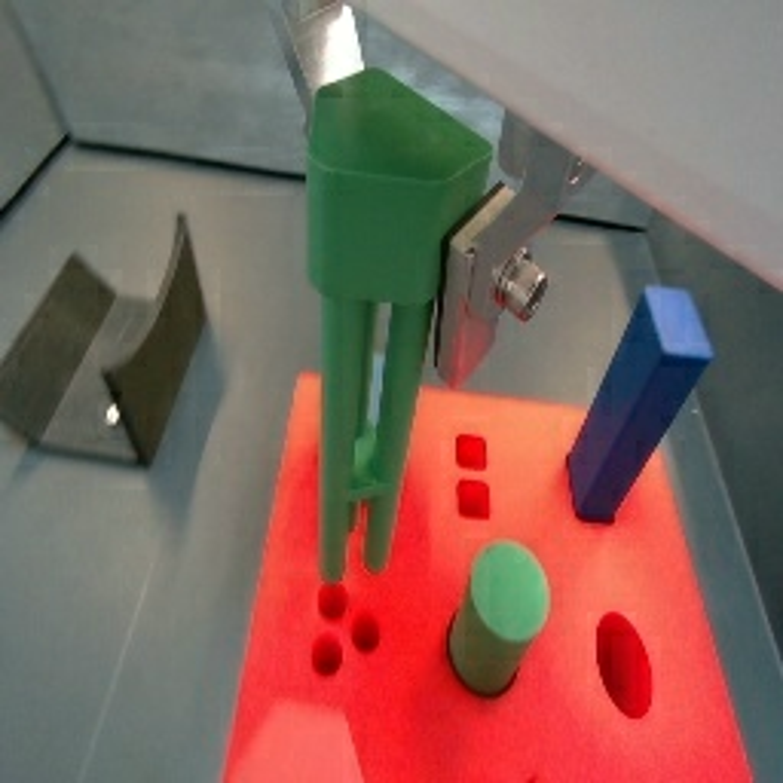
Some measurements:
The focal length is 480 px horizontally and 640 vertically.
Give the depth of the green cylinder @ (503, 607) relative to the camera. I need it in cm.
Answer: 18.9 cm
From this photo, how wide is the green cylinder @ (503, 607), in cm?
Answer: 3.1 cm
